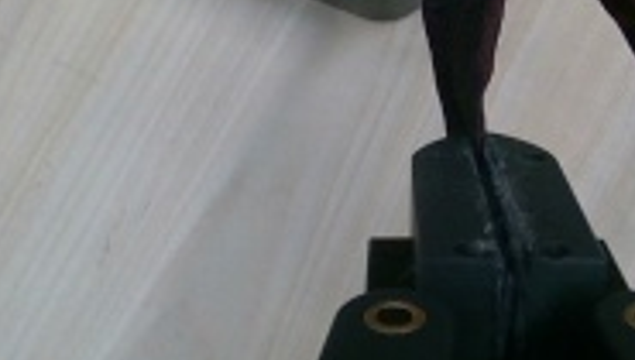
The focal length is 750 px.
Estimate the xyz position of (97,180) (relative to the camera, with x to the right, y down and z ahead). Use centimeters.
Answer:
(-7.4, 0.0, 26.8)

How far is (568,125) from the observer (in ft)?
0.798

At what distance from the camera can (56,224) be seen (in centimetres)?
26.9

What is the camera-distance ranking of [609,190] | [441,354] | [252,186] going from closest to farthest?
1. [441,354]
2. [609,190]
3. [252,186]

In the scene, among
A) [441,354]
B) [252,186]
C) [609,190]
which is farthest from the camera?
[252,186]

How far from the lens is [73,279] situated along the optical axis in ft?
0.871

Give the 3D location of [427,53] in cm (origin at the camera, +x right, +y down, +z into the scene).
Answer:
(3.8, -4.4, 25.4)

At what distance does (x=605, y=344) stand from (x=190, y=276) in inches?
7.98

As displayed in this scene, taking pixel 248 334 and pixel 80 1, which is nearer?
pixel 248 334

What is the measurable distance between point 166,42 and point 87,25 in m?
0.030

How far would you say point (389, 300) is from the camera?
0.257ft

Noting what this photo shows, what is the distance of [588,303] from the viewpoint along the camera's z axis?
0.080 metres

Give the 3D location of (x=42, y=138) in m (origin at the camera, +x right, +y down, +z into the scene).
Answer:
(-0.094, -0.015, 0.273)

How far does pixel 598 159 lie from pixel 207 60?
5.48 inches

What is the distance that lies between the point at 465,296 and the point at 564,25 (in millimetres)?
191

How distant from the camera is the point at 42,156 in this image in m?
0.273

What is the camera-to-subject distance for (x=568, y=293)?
8.0cm

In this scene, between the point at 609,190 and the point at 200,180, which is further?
the point at 200,180

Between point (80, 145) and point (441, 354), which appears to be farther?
point (80, 145)

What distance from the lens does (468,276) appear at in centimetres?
8.2

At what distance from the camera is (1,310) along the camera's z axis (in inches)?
10.58

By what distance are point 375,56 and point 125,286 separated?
0.115 metres

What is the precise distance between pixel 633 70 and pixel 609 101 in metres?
0.014
